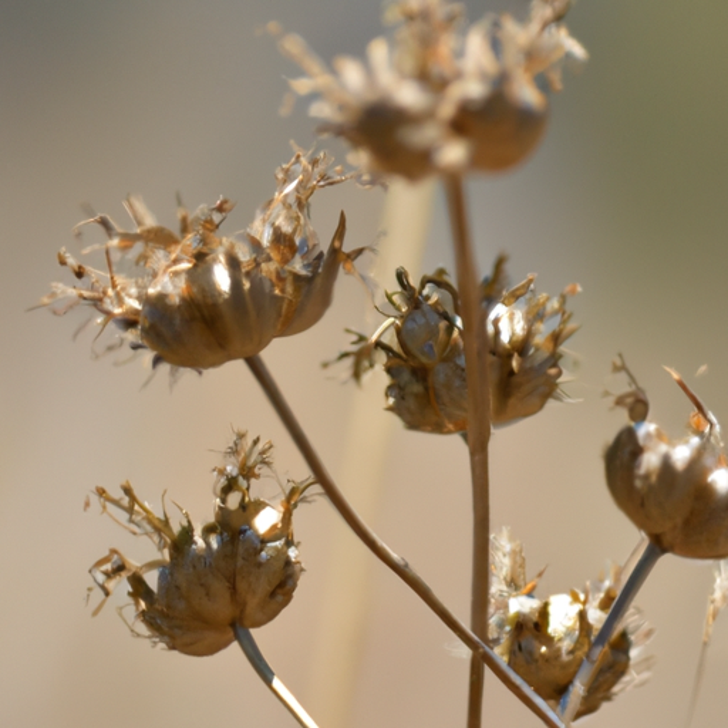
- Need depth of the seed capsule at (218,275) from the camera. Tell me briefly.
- Around 62 mm.
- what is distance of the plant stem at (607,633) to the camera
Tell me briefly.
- Looks like 65 mm.
